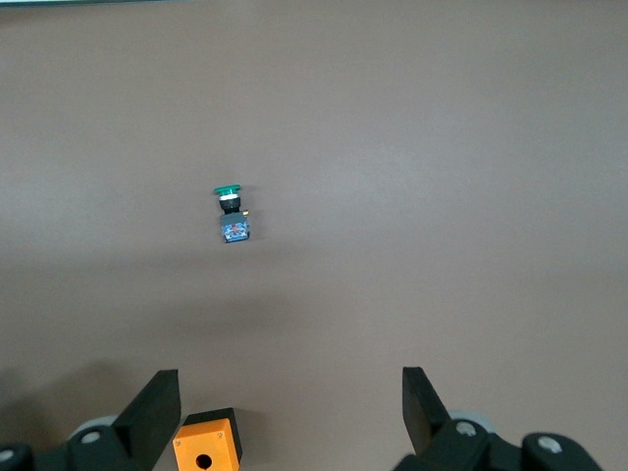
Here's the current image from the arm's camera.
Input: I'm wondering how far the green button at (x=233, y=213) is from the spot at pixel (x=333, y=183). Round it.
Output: 6 inches
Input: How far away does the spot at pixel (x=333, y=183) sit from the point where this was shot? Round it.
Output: Depth: 22 inches.
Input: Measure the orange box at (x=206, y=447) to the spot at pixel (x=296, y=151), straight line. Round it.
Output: I'd say 17 inches.
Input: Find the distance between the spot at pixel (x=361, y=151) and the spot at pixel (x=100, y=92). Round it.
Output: I get 15 inches.
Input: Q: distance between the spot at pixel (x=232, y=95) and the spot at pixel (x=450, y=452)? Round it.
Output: Best guess: 21 inches.
